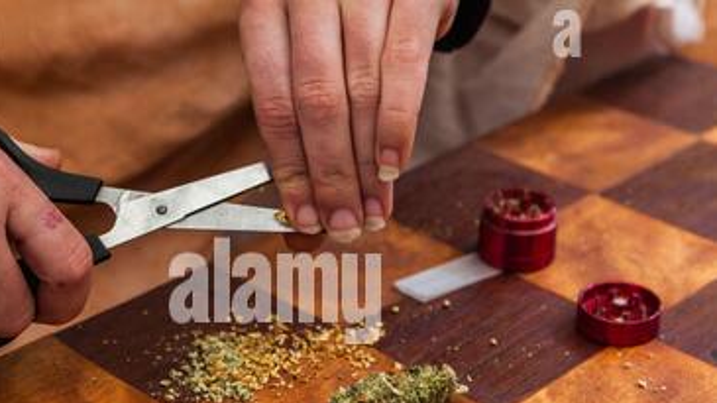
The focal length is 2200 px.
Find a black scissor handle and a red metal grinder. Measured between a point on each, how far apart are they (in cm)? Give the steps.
Black scissor handle: at (52, 191), depth ≈ 85.1 cm
Red metal grinder: at (519, 230), depth ≈ 94.8 cm
Offset in the image plane ≈ 19.2 cm
Depth offset = 94.8 - 85.1 = 9.7 cm
Total distance = √(offset in the image plane² + depth offset²) = √(19.2² + 9.7²) = 21.5 cm
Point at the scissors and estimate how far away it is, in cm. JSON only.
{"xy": [136, 215], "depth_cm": 86.0}
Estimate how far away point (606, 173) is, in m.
1.036
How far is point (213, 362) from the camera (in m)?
0.894
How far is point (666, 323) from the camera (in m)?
0.918
